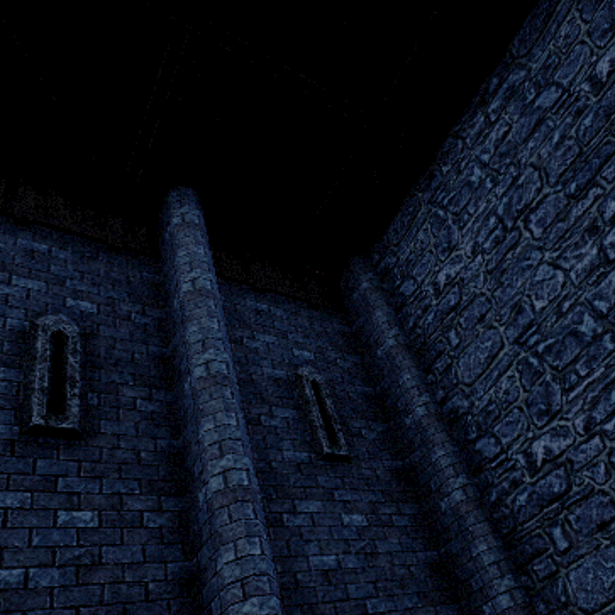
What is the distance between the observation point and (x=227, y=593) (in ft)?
14.9

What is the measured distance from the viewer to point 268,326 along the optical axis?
29.4 ft

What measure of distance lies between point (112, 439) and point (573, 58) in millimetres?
7626

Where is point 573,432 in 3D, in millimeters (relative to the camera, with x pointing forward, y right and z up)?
(5965, 3205, -1499)

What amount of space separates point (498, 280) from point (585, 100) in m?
2.52

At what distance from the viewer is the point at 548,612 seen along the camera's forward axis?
557cm

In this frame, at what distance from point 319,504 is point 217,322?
2599 mm

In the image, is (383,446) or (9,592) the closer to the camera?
(9,592)

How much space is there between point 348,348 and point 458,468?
3.19 m

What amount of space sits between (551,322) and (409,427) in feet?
8.82

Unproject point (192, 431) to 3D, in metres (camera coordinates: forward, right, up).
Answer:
(6.11, -1.23, -1.41)

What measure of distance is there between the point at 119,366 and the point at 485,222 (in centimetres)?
551

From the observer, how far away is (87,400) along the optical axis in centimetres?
630

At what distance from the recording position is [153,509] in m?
5.61

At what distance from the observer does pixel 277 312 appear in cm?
938

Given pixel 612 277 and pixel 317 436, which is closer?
pixel 612 277

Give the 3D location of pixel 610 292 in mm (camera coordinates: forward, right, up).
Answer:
(6078, 3607, 182)

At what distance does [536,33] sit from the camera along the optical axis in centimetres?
838

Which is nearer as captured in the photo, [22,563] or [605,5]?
[22,563]

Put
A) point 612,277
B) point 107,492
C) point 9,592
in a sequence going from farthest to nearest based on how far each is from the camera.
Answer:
1. point 612,277
2. point 107,492
3. point 9,592

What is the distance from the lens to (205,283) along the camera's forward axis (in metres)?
7.57

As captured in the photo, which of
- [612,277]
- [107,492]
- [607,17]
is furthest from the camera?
[607,17]

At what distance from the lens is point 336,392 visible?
27.9 feet
